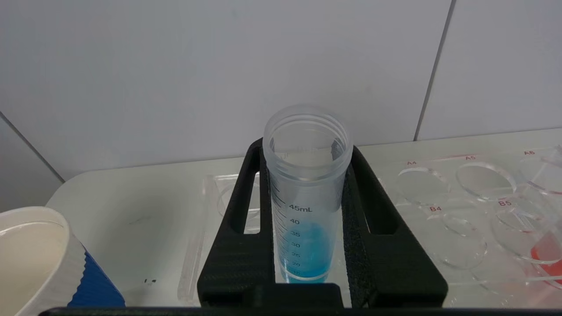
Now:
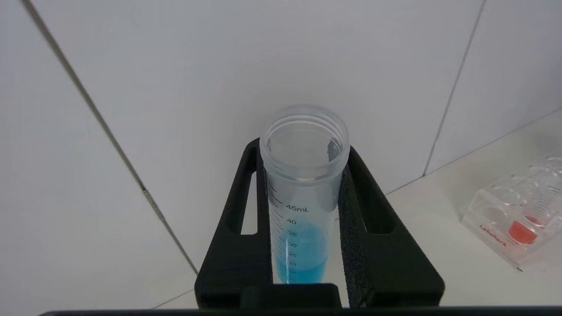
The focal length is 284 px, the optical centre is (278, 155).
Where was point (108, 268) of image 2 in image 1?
[343, 46]
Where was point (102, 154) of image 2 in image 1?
out of view
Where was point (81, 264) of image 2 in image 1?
[325, 21]
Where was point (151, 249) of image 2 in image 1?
[400, 39]
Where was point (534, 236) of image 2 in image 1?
out of view
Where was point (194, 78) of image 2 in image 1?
out of view
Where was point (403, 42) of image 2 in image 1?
out of view
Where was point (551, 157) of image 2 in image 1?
out of view
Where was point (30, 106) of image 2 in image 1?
out of view
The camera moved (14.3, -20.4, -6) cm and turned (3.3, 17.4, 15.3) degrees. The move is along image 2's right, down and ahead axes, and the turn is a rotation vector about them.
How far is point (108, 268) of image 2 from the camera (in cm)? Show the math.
In image 1: (343, 46)
Lens distortion: small
With the camera's turn undone = (343, 46) rotated by (-3.3, -17.4, -15.3) degrees = (228, 64)
Parallax in y = 64 - 268 = -204 px
Pixels from centre = 64 - 155 = -91 px
Depth = (focal length * move down - pixels from centre * move ahead) / parallax = (284 * (-20.4) - (-91) * (-6)) / (-204) = (-5793.6 - 546) / (-204) = -6339.6 / (-204) = 31.1 cm
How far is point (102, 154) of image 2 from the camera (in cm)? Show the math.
In image 1: out of view, so can't triangulate
Estimated depth: about 22.8 cm
